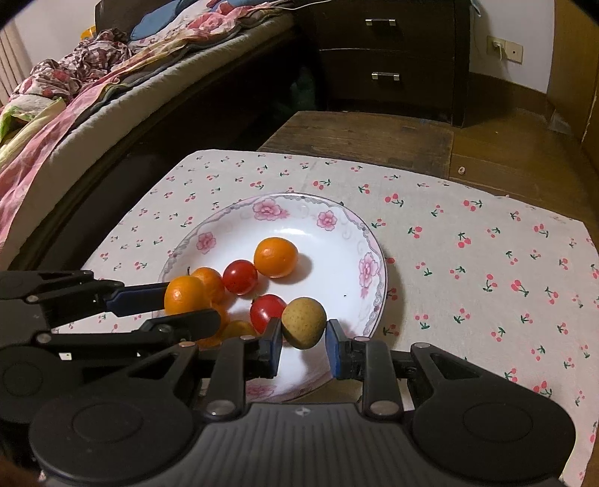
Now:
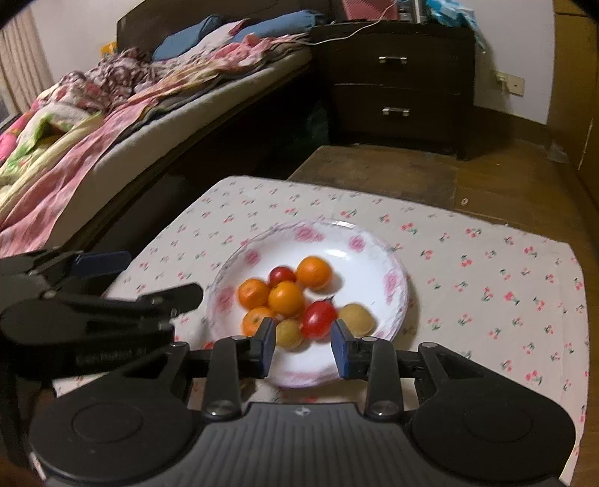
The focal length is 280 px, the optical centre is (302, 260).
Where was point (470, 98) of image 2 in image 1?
[466, 63]
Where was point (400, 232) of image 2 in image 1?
[383, 205]
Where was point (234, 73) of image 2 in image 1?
[205, 43]
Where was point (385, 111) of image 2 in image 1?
[373, 75]
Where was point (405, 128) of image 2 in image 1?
[397, 94]
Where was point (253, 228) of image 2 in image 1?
[215, 206]
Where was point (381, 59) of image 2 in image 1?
[367, 21]
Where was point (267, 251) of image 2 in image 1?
[223, 234]
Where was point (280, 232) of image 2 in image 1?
[238, 210]
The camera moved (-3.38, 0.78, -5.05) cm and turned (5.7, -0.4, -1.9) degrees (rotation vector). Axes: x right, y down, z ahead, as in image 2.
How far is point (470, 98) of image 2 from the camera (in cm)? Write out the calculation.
Match in image 1: (466, 63)
Lens distortion: too large to triangulate
Estimated depth ≈ 68.7 cm
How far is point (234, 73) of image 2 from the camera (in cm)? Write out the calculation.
Match in image 1: (205, 43)
Lens distortion: too large to triangulate
Estimated depth ≈ 54.5 cm
